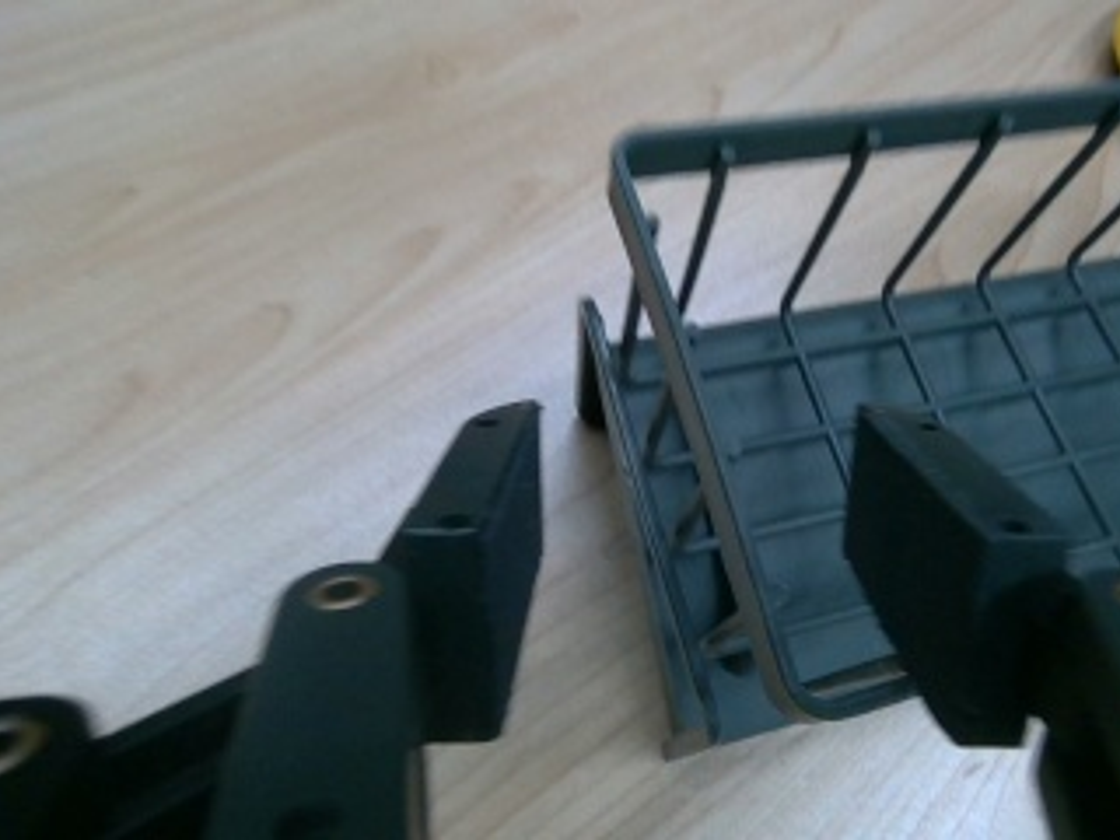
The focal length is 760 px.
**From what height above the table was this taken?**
About 7.7 inches.

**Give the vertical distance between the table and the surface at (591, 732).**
About 0.0 inches.

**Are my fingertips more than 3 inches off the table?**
Yes.

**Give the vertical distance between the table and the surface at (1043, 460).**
About 1.3 inches.

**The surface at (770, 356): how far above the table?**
About 1.5 inches.

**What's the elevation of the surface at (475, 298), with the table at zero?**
About 0.0 inches.

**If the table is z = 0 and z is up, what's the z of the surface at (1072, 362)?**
About 1.3 inches.

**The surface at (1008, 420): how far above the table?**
About 1.3 inches.

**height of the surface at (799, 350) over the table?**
About 1.5 inches.

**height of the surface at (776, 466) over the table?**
About 1.4 inches.

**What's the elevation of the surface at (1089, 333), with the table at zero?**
About 1.4 inches.

